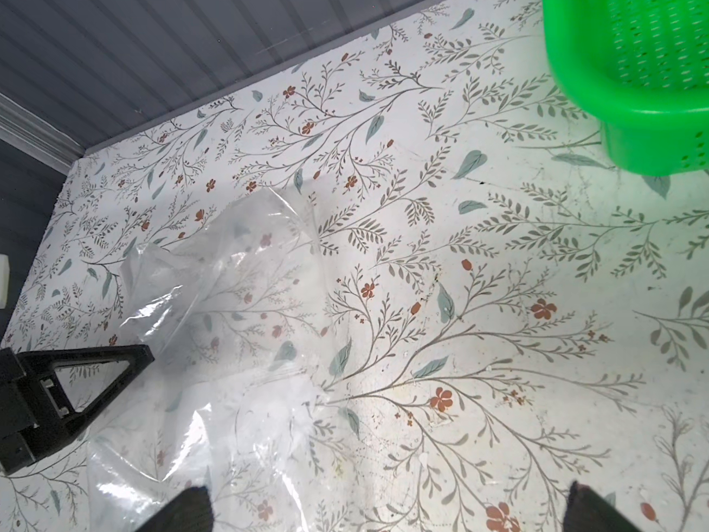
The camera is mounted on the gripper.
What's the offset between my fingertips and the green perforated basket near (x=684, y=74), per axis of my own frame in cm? right by 21.0 cm, up by 10.4 cm, forward by 22.9 cm
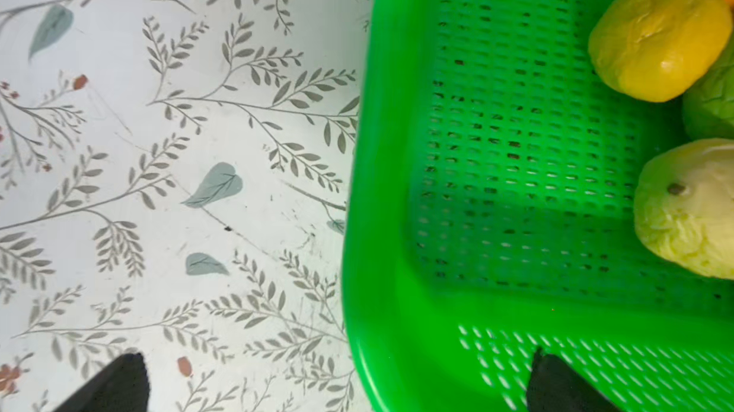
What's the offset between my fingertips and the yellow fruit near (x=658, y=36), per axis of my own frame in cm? right by 15.4 cm, up by 4.7 cm, forward by 12.9 cm
